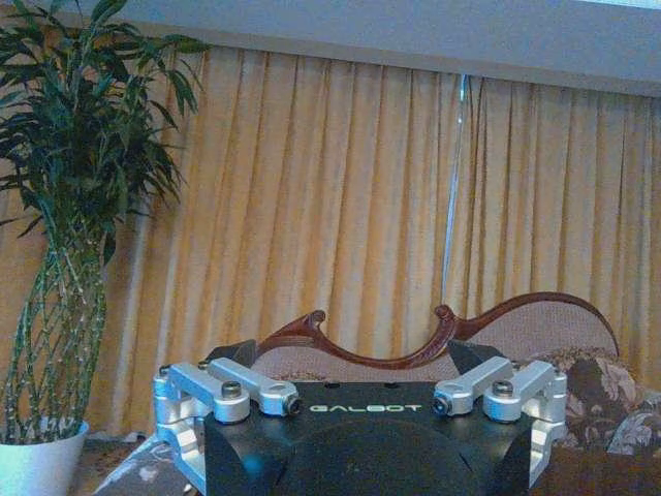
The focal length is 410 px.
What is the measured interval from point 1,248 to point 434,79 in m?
2.630

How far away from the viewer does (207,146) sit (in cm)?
232.9

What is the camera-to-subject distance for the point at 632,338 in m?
2.354

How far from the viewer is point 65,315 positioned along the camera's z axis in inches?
67.00

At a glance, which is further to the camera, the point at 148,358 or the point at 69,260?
the point at 148,358

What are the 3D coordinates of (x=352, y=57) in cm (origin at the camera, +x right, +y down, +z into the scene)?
(11.9, -113.4, 233.0)

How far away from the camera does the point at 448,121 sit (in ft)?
7.857

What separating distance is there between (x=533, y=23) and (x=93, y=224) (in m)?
2.087

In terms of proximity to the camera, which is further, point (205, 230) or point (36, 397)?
point (205, 230)

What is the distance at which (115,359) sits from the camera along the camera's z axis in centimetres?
220.1

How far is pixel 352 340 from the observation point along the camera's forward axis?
7.506ft

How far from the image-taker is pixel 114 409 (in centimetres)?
219.8

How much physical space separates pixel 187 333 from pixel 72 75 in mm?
1349

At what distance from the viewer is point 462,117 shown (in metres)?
2.407

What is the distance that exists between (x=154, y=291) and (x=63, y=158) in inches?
37.00

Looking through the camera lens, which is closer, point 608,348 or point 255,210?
point 608,348

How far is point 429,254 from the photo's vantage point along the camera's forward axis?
2305 mm

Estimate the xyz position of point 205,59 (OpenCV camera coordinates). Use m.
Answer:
(-0.737, -1.130, 2.341)

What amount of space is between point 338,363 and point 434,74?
1.783 m

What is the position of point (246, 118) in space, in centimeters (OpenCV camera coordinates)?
(-49.8, -78.8, 235.1)

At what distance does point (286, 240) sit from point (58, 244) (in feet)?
3.592
